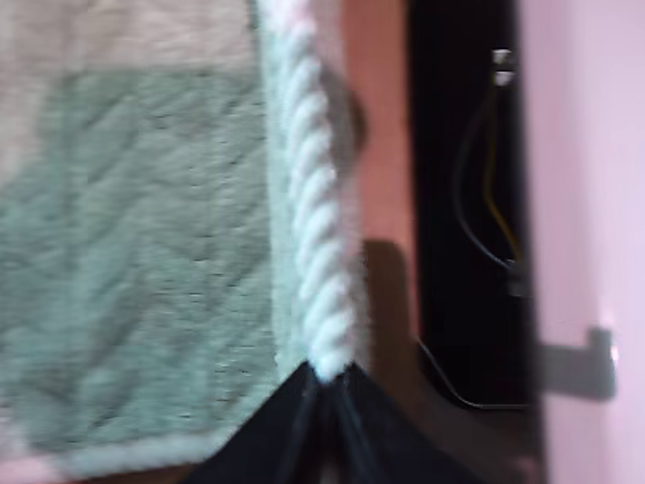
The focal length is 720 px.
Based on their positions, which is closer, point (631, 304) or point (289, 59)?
point (289, 59)

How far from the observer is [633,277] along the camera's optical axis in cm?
20.5

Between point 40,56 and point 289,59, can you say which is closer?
point 289,59

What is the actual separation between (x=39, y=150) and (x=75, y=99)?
19 mm

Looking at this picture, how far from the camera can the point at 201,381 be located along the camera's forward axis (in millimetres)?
214

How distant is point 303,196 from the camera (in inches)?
5.15

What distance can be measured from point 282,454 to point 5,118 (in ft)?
0.536

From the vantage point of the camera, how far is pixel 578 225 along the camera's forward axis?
0.682 ft

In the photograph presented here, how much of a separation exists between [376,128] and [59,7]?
103mm

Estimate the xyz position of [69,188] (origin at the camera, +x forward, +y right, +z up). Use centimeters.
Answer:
(21.4, -7.6, 1.6)

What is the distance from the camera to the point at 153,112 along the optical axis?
21.8cm

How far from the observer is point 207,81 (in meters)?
0.219

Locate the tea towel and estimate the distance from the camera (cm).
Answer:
(53, 155), 21.5 cm

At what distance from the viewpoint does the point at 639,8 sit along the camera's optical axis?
204mm

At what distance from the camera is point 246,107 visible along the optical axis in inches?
8.59

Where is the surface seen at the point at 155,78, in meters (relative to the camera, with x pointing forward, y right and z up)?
(0.219, -0.051, 0.050)

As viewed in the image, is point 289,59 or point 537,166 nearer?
point 289,59

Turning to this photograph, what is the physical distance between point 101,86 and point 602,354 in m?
0.167
